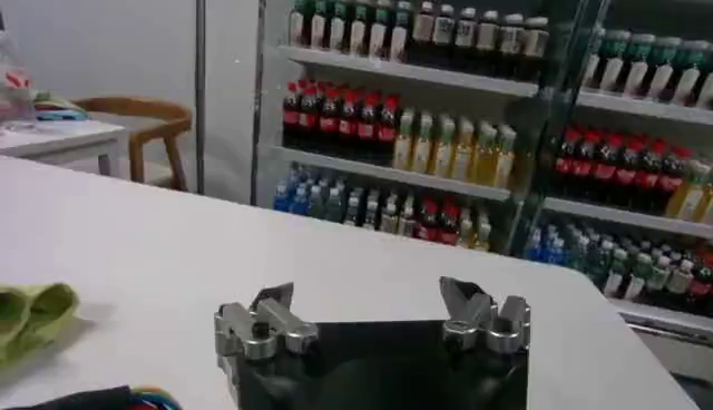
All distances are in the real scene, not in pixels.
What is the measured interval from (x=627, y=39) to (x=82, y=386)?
1.48 metres

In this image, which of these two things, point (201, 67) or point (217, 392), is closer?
point (217, 392)

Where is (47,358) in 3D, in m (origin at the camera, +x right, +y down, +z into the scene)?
(-0.270, 0.126, 0.315)

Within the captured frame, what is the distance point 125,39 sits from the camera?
1956 mm

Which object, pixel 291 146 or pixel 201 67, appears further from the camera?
pixel 201 67

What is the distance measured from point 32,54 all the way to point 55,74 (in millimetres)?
154

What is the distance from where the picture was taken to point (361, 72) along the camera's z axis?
1.54m

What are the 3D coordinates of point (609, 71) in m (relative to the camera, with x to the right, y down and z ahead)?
(0.783, -0.440, 1.148)

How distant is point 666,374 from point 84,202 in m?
0.84

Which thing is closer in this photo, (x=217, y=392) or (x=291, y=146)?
(x=217, y=392)

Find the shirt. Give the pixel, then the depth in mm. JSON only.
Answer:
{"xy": [31, 316], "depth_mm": 343}

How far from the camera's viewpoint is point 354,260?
553 mm

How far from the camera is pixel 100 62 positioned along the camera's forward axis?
203.0 cm

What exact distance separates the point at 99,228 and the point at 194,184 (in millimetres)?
1722

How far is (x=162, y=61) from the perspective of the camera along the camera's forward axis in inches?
77.08

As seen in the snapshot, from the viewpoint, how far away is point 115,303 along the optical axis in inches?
15.28

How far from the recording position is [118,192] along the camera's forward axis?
2.144 feet

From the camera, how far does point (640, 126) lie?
1425 millimetres
